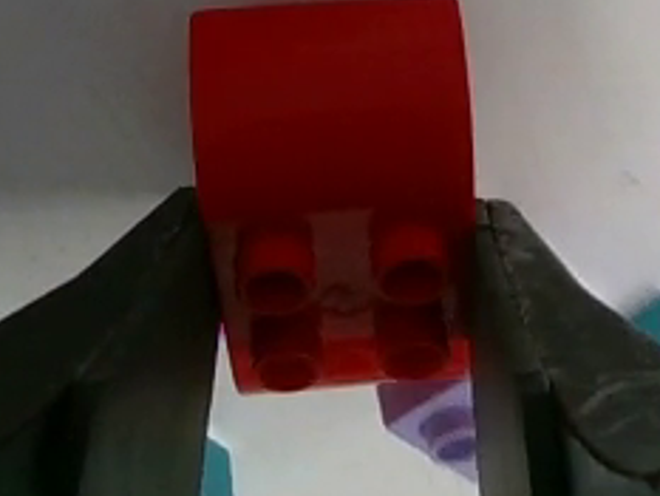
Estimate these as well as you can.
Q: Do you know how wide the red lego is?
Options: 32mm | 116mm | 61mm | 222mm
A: 32mm
